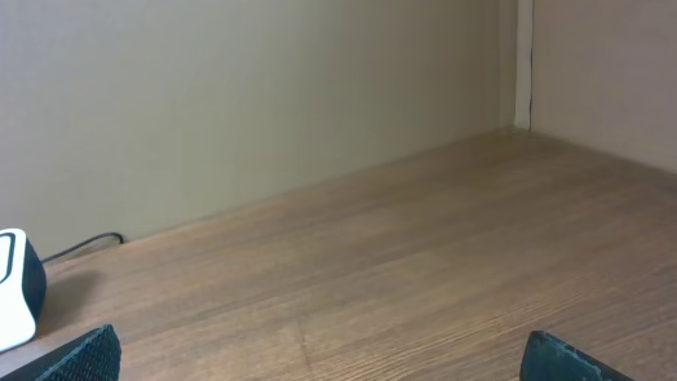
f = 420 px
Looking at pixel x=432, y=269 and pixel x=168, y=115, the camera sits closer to pixel x=432, y=269.
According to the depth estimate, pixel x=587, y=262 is 39 cm from the camera.
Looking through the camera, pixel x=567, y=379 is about 8 cm away.
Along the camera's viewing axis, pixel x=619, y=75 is 56 cm out.
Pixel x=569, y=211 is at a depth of 47 cm.
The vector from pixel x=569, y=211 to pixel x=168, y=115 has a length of 50 cm.
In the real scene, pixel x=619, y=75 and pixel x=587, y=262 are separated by 30 cm, point to point.
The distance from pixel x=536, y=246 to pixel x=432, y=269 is 11 cm.
